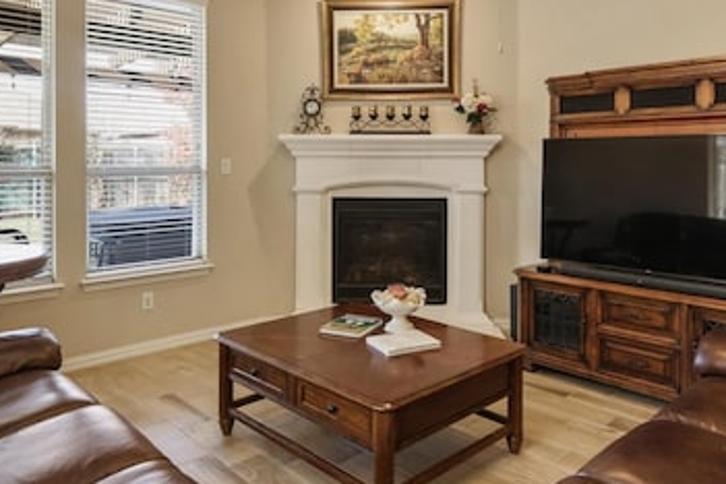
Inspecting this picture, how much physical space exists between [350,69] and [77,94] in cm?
190

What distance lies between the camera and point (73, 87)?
367cm

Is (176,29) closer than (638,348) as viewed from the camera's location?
No

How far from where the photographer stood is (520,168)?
174 inches

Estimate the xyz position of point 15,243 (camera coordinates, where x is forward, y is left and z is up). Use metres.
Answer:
(3.60, 2.06, 0.02)

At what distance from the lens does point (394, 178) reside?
14.6 feet

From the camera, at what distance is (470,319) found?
174 inches

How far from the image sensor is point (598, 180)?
11.7 feet

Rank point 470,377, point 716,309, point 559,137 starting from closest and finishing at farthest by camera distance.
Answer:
point 470,377 < point 716,309 < point 559,137

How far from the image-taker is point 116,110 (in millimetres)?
3951

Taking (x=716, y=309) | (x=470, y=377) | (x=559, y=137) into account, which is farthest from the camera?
(x=559, y=137)

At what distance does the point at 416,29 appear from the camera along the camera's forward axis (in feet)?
14.3

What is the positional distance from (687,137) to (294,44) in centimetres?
285

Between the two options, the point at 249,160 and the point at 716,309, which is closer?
the point at 716,309

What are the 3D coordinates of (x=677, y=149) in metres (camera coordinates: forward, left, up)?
(3.22, -1.77, 0.53)

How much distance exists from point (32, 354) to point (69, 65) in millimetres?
2096

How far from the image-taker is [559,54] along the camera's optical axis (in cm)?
412

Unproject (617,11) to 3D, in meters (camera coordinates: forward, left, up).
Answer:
(3.77, -1.73, 1.57)

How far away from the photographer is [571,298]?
3543 millimetres

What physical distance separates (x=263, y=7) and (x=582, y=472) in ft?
13.0

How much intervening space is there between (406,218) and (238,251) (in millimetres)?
1306

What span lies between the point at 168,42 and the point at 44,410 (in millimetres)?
2898

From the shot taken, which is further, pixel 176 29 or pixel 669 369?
pixel 176 29
